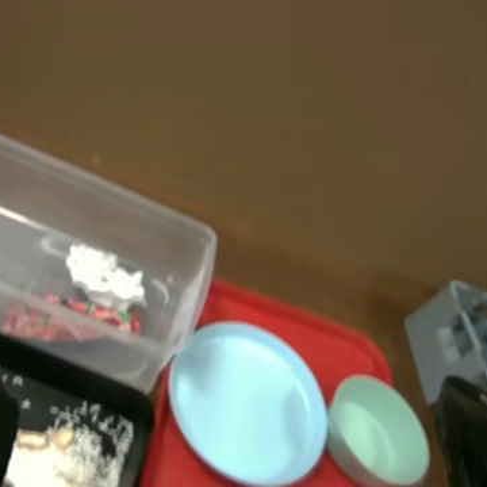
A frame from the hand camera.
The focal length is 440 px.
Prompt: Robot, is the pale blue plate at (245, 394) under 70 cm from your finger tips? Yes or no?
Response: Yes.

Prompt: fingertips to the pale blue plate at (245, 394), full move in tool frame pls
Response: 2.2 cm to the right / 29.3 cm down / 29.6 cm forward.

